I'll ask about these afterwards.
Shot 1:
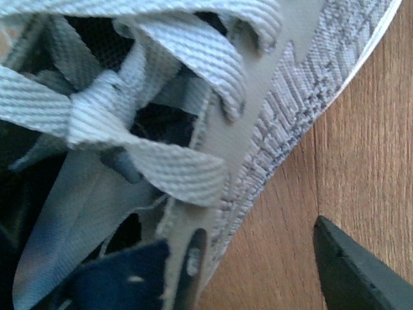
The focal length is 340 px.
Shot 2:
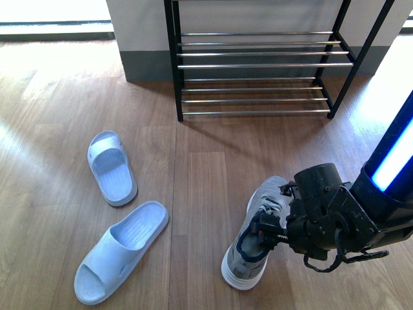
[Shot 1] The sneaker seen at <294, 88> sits 79 millimeters from the camera.
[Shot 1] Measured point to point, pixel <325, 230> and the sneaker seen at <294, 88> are 41 millimeters apart.
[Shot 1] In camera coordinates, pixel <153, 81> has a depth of 68 millimeters.
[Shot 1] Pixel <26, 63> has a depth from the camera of 60 millimeters.
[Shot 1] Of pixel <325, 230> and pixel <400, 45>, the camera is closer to pixel <325, 230>.
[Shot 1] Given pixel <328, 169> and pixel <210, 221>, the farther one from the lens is pixel <328, 169>.
